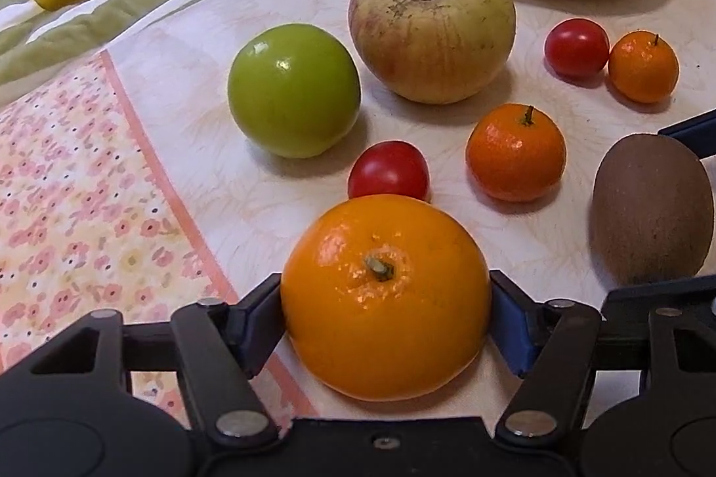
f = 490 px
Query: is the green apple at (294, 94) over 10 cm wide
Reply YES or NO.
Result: NO
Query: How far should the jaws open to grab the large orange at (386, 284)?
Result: approximately 5.7 cm
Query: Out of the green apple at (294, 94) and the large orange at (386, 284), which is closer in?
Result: the large orange
